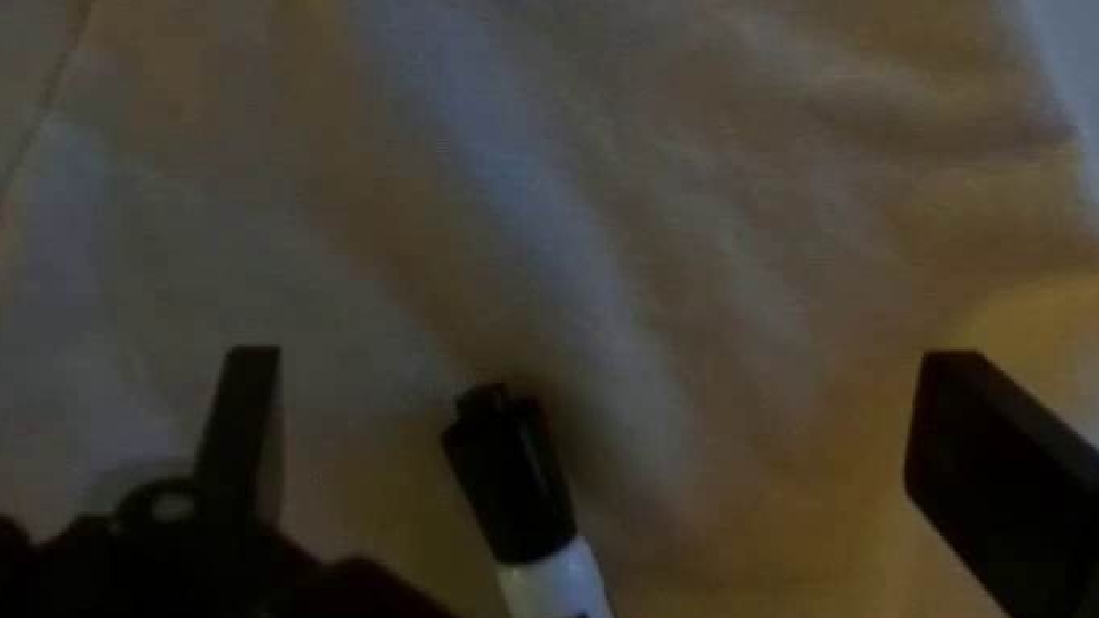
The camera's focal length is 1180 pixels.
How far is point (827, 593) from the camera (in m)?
0.212
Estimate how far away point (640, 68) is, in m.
0.196
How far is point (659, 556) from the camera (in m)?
0.215
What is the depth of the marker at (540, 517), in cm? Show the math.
Physical span: about 1.6 cm
Edges: (485, 537), (571, 506)
Span in pixels = sqrt((571 - 485)^2 + (537 - 506)^2) = 91 px
Depth = focal length * physical span / span in pixels = 1180 * 1.6 / 91 = 20.7 cm
